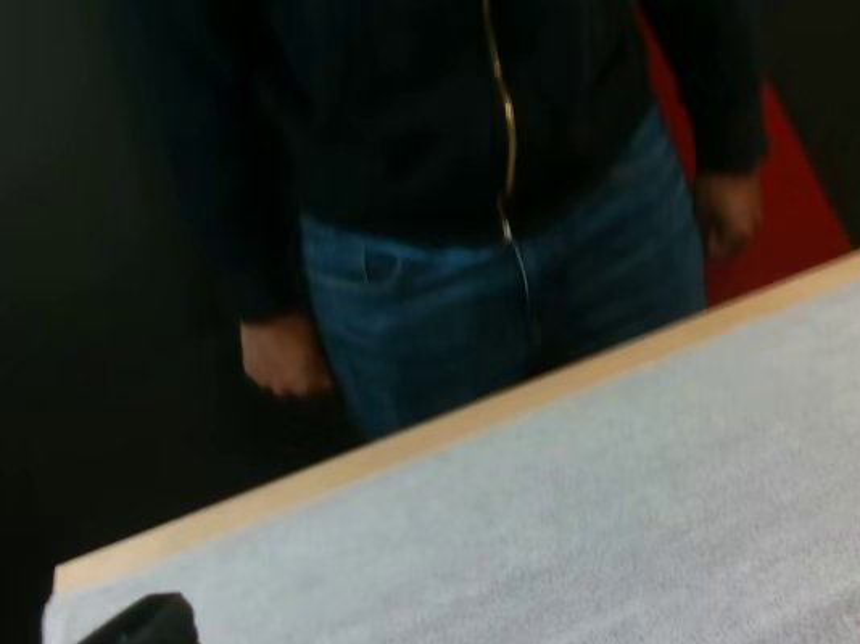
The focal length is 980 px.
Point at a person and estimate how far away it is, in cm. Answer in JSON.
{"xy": [492, 210], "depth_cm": 84.5}
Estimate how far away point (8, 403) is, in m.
1.26
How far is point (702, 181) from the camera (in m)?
1.00
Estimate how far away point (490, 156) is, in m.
0.81
